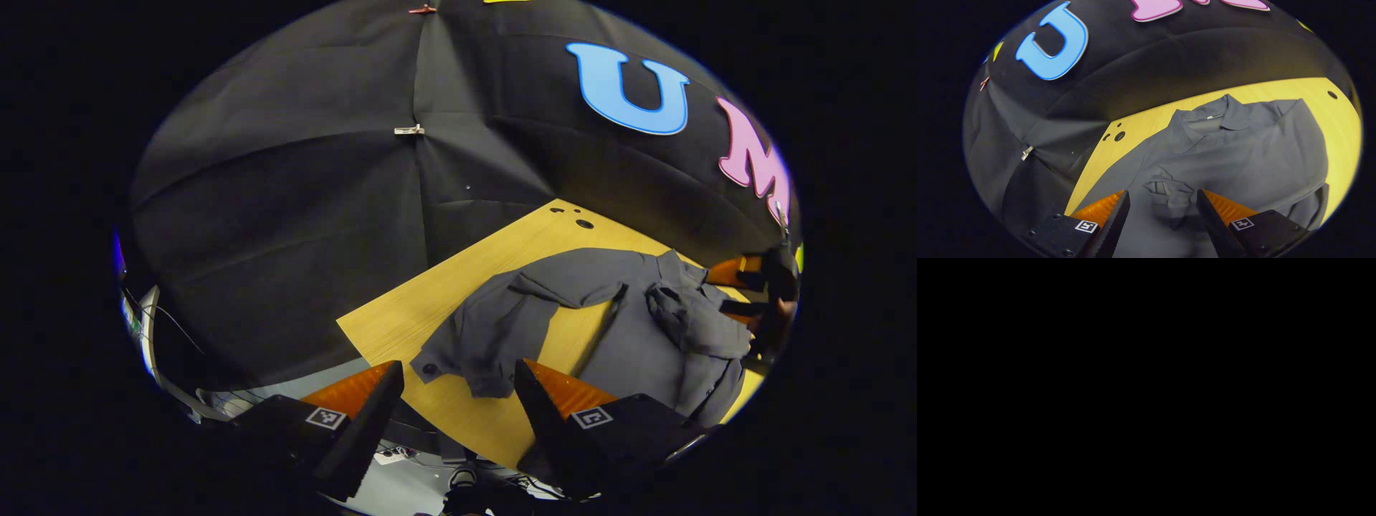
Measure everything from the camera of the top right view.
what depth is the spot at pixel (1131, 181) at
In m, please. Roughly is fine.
0.31m

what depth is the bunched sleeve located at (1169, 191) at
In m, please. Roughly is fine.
0.22m

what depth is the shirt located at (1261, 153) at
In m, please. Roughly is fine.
0.18m

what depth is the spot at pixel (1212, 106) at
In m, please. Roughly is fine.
0.35m

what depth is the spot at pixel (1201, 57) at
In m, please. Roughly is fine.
0.29m

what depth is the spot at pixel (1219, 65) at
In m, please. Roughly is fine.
0.30m

